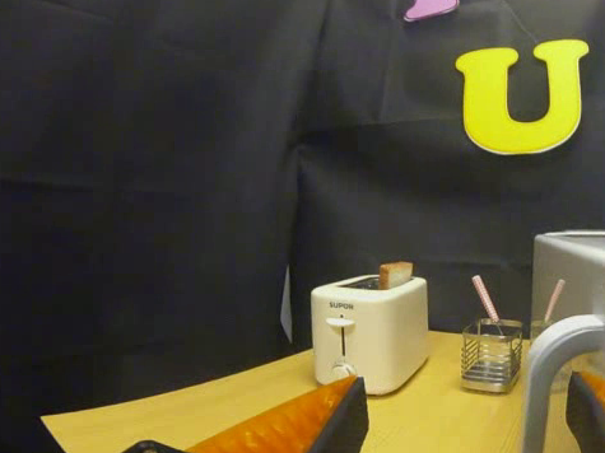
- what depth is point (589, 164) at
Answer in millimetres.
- 654 mm
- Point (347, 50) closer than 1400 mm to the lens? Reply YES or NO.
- YES
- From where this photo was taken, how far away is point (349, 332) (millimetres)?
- 498 mm
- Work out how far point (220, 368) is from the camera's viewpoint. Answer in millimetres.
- 919 mm
